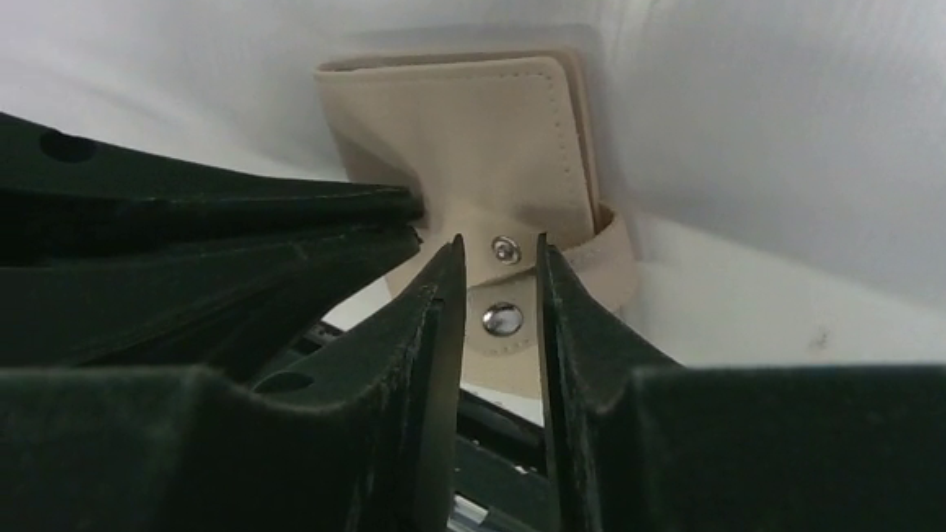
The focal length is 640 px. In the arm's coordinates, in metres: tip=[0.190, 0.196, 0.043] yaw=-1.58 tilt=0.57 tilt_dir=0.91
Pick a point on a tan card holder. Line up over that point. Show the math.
Tan card holder: at (483, 134)
Going straight down, the gripper lands at: (532, 217)
Error right in the image ≈ -0.013 m
Error up in the image ≈ 0.021 m
Image right, in the arm's axes = (cos(yaw), sin(yaw)) = (cos(-1.58), sin(-1.58)) = (-0.009, -1.000)
Image up, in the arm's axes = (-sin(yaw), cos(yaw)) = (1.000, -0.009)
Move = error right × image right + error up × image up = -0.013 × (-0.009, -1.000) + 0.021 × (1.000, -0.009) = (0.021, 0.013) m
Goal = tip + move = (0.190, 0.196) + (0.021, 0.013) = (0.211, 0.209) m
Length of the move = √(0.021² + 0.013²) = 0.025 m
Lined up before the move (within 0.02 m)? 0.025 ≥ 0.02, so no
